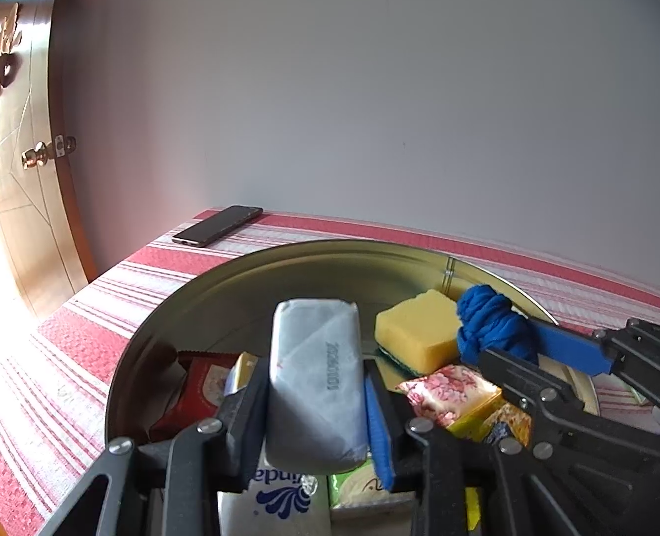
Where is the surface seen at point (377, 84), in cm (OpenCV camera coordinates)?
(7.5, -28.1, 40.0)

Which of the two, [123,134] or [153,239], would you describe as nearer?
[123,134]

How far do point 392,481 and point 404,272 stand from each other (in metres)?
0.210

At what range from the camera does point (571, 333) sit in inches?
4.54

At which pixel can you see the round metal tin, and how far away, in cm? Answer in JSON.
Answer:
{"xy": [233, 295], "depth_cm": 22.1}

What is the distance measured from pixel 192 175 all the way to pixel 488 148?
1.781 feet

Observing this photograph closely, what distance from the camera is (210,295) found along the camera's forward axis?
208 mm

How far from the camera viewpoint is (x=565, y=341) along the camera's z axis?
11.7 centimetres

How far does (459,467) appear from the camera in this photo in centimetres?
5.7

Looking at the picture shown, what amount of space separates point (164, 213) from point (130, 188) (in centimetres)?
12.7

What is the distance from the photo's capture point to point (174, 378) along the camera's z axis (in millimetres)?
169

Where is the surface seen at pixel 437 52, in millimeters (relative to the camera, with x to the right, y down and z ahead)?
(163, -326, 349)

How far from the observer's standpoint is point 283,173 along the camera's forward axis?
1.666 ft

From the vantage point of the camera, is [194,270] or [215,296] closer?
[215,296]

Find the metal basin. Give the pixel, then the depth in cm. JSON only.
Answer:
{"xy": [272, 271], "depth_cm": 24.1}

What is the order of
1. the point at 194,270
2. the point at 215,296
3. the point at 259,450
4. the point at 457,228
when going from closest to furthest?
the point at 259,450 → the point at 215,296 → the point at 194,270 → the point at 457,228

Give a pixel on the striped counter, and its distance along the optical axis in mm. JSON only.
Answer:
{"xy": [89, 330], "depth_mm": 236}

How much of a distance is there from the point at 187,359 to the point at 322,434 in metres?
0.128

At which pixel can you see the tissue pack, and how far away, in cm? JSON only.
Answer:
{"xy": [317, 379], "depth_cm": 10.3}

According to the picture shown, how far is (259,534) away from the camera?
80 mm

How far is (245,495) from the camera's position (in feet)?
0.300
